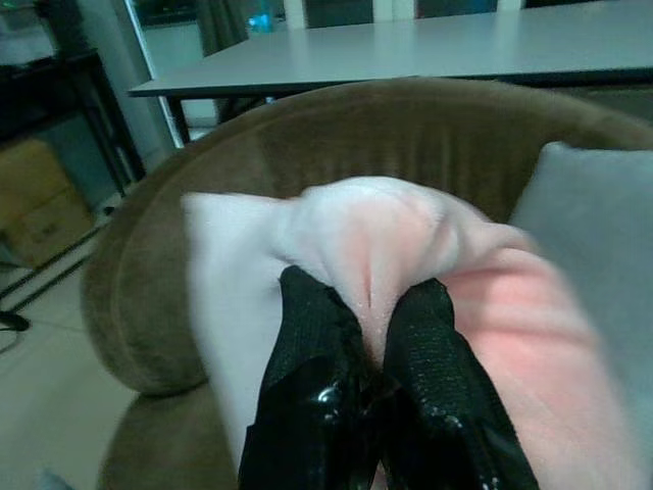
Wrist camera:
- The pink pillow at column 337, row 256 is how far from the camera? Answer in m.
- 0.075 m
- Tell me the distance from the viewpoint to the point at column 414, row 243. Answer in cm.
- 7.7 cm
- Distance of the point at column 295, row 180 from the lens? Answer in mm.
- 635 mm
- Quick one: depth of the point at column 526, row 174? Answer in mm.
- 530 mm
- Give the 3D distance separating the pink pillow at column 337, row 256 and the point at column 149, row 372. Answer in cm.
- 59.0 cm
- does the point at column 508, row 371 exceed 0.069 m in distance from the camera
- yes
